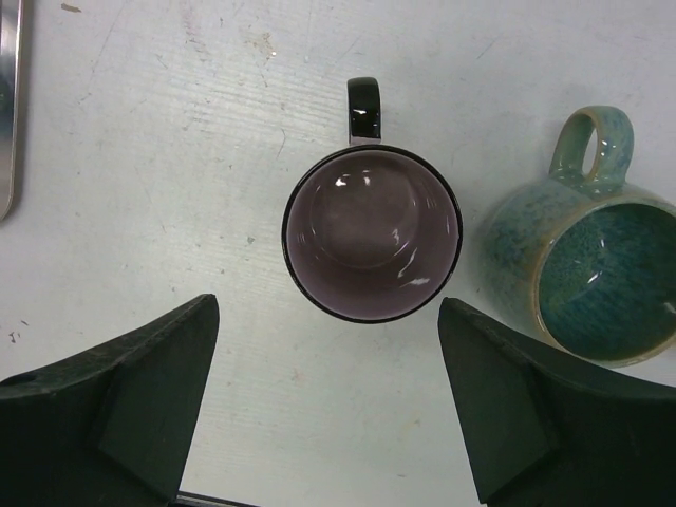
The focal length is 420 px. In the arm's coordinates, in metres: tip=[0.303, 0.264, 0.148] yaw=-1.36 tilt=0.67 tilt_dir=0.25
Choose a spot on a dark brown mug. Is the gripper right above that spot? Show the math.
Dark brown mug: pixel (372, 226)
Where the gripper would land: (336, 238)
Gap right in the picture ≈ 0.024 m
Gap up in the picture ≈ 0.008 m
Picture right, in the arm's axes = (cos(yaw), sin(yaw)) = (cos(-1.36), sin(-1.36)) = (0.209, -0.978)
Picture up, in the arm's axes = (-sin(yaw), cos(yaw)) = (0.978, 0.209)
Move = gap right × picture right + gap up × picture up = 0.024 × (0.209, -0.978) + 0.008 × (0.978, 0.209) = (0.013, -0.022) m
New position = tip + move = (0.303, 0.264) + (0.013, -0.022) = (0.316, 0.242) m
Distance to move = √(0.013² + (-0.022)²) = 0.026 m
Lined up (within 0.02 m)? 0.026 ≥ 0.02, so no
